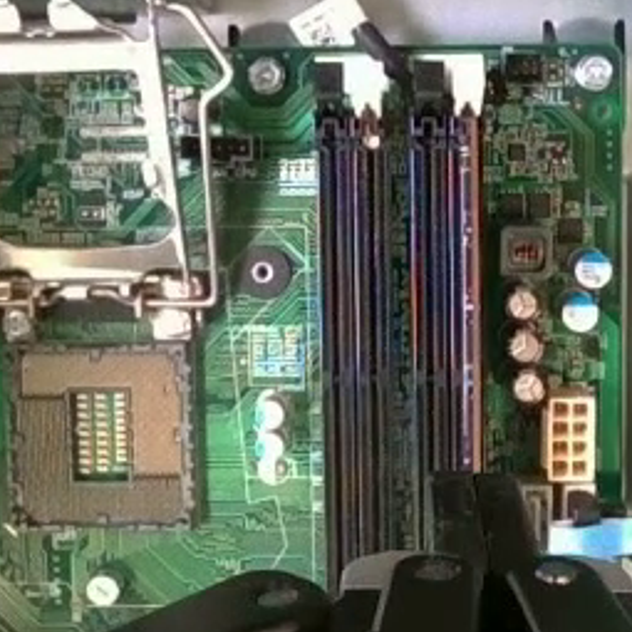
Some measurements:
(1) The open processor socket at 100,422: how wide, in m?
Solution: 0.039 m.
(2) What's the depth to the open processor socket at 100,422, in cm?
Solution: 22.1 cm.
